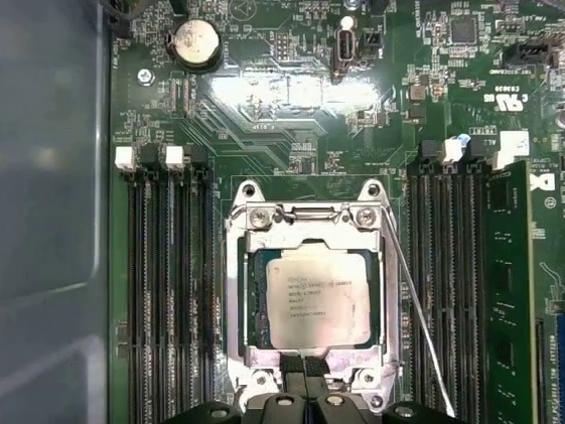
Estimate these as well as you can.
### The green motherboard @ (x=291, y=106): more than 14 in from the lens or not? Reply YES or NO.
NO

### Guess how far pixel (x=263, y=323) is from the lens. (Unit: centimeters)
I'd estimate 17.3 cm.

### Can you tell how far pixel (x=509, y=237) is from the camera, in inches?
That's 6.4 in.

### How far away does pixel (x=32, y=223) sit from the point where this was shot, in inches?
Roughly 5.0 in.

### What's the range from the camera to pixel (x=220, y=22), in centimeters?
About 18.7 cm from the camera.

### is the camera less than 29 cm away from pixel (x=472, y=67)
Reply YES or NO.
YES

